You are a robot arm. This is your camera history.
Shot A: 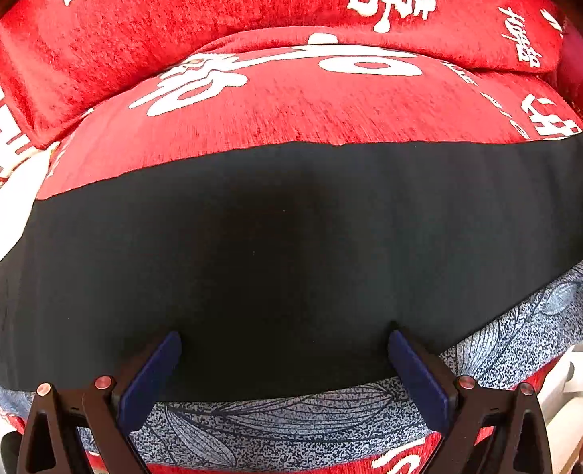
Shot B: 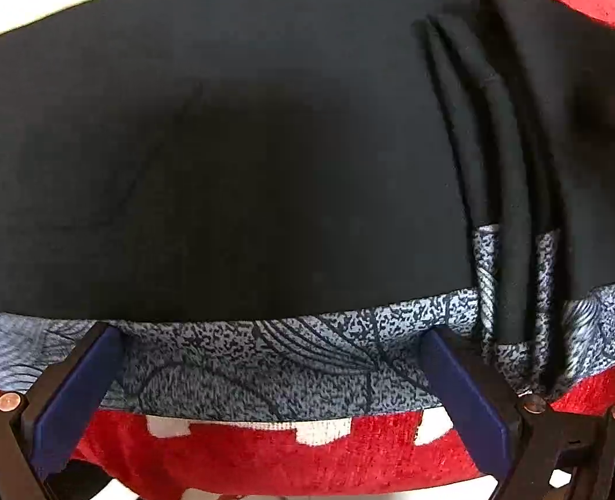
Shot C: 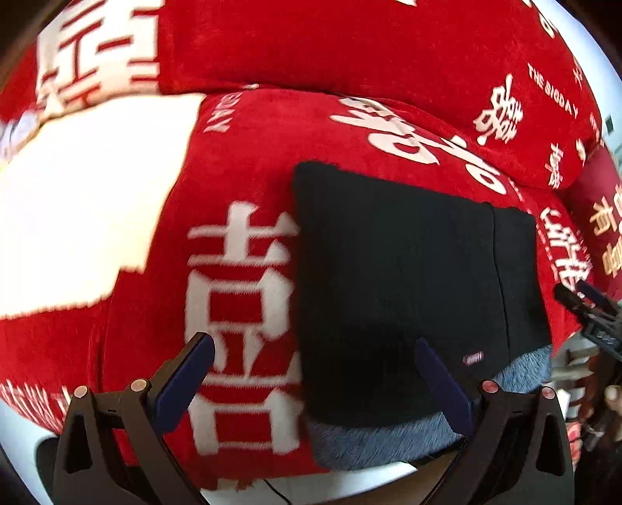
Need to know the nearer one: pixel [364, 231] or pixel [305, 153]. Pixel [364, 231].
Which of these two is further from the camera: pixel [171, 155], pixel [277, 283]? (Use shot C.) Pixel [171, 155].
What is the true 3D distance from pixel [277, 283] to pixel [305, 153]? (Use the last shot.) 0.155 metres.
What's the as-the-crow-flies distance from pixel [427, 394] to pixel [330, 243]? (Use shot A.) 0.080 metres.
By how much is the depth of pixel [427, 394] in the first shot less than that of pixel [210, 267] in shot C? 0.105 metres.
